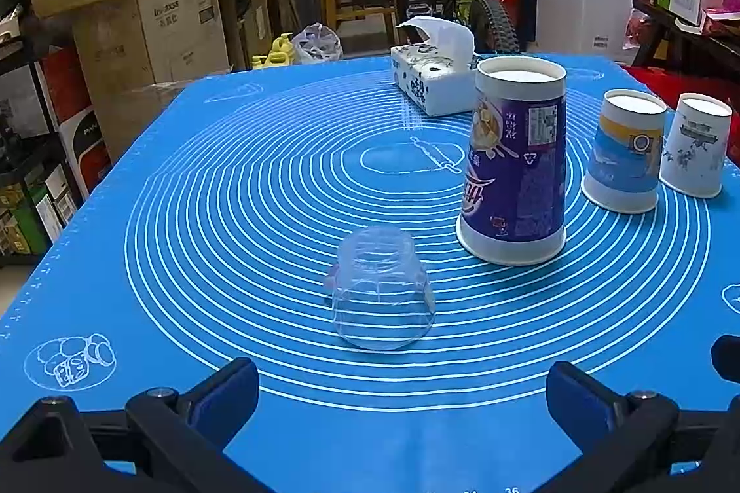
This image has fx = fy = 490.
the tall purple paper cup at pixel [513, 162] distance from viewpoint (cm):
28.5
the tall purple paper cup at pixel [513, 162] grasp width (cm):
6.3
the tall purple paper cup at pixel [513, 162] len (cm):
13.9
